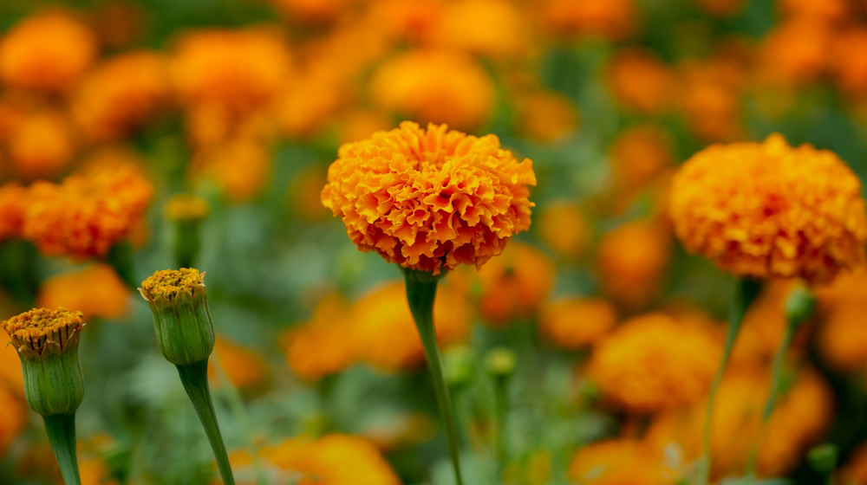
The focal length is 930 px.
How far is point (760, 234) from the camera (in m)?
0.329
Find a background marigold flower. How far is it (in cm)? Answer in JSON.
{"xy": [429, 197], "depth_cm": 27.6}
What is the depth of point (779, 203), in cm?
33.5
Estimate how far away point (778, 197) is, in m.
0.336
